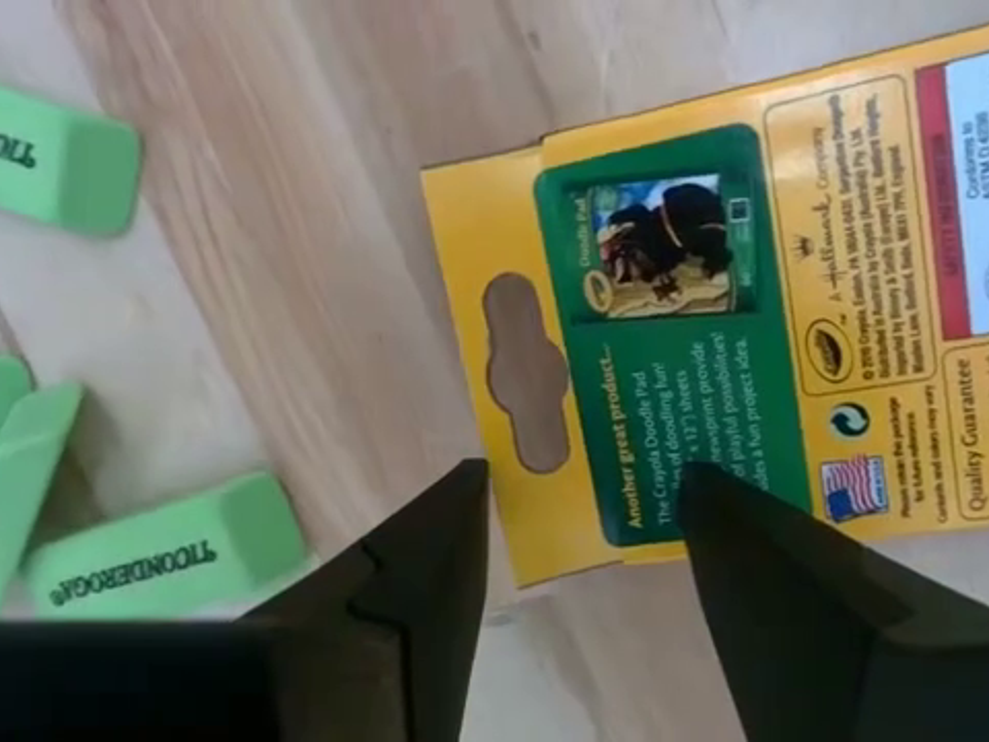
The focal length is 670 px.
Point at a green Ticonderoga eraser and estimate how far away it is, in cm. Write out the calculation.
Position in the image: (184, 557)
Opposite edges: (38, 608), (293, 519)
Span in the image = √((293 - 38)² + (608 - 519)²) = 270 px
Real span ≈ 5.5 cm
Distance from the camera = focal length × real span / span in the image = 670 × 5.5 / 270 = 13.6 cm
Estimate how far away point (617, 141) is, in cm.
9.7
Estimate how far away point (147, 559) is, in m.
0.129
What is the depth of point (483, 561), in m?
0.097
